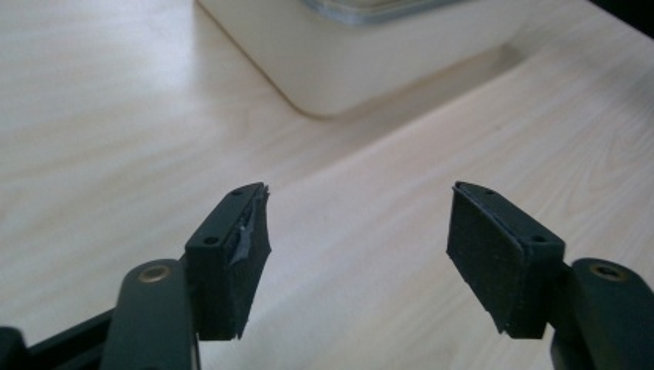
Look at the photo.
A string stretched from the spot at pixel x=407, y=318 to the spot at pixel x=192, y=94 would measure 19.0 cm.
Between the spot at pixel x=407, y=318 and the spot at pixel x=192, y=94, the lens is nearest to the spot at pixel x=407, y=318.
The Euclidean distance from the spot at pixel x=182, y=330 to the spot at pixel x=227, y=289 measures 1.8 cm.
The segment joining the spot at pixel x=187, y=34 and the spot at pixel x=611, y=193 has a length of 34.9 cm.
The distance from the camera to the spot at pixel x=227, y=289 is 7.1 cm.
From the viewpoint of this photo, the spot at pixel x=187, y=34 is 25.4 cm away.
Out of the spot at pixel x=512, y=304 and the spot at pixel x=611, y=193, the one further from the camera is the spot at pixel x=611, y=193.
The distance between the camera and the spot at pixel x=182, y=330 comes out to 5.4 cm.
